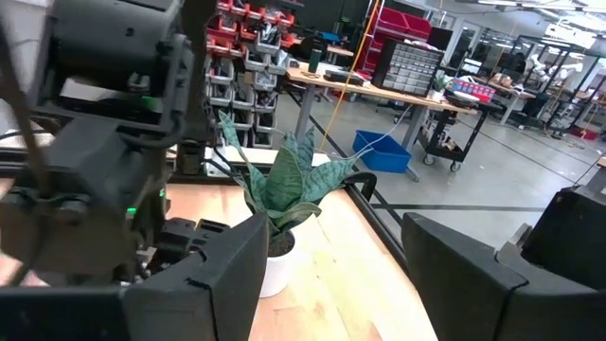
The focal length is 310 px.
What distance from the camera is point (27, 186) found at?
149 mm

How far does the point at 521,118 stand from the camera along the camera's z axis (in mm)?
5104

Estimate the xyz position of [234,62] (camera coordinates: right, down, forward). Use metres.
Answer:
(-0.481, -0.754, 2.083)

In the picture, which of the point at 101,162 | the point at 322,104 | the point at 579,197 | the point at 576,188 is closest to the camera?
the point at 101,162

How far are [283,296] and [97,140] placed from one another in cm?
34.3

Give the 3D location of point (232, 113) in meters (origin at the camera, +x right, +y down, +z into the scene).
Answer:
(-0.510, -0.417, 2.156)

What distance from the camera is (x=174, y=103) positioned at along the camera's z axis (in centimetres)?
19.5

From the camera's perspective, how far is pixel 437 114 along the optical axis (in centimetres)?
325.4

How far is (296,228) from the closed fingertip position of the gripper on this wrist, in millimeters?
466

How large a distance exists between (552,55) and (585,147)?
1.573 metres

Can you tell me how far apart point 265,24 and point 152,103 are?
6.525ft

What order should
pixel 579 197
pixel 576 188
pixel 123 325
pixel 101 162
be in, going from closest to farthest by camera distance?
pixel 123 325, pixel 101 162, pixel 579 197, pixel 576 188

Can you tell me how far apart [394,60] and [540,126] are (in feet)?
13.750

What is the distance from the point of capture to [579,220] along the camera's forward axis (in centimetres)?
161.2

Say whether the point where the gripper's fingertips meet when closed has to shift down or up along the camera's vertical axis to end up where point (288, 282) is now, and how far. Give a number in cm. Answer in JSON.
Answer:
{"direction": "down", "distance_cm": 14.8}

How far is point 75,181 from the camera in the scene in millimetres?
147

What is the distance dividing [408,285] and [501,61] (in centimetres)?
553.2

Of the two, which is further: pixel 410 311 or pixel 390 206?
pixel 390 206

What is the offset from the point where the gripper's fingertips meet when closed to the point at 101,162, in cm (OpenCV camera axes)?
(-11.7, -2.4, 4.9)

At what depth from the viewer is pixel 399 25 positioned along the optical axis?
4.271 m

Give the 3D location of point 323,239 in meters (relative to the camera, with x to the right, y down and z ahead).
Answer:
(0.035, 0.123, 0.562)

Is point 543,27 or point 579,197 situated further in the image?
point 543,27

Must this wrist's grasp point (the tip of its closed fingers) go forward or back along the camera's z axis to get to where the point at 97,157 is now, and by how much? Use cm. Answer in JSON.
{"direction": "forward", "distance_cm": 4.7}

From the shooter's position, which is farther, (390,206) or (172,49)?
(390,206)

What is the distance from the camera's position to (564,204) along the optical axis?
171.5cm

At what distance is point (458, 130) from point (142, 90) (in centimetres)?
391.4

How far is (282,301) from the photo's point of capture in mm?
426
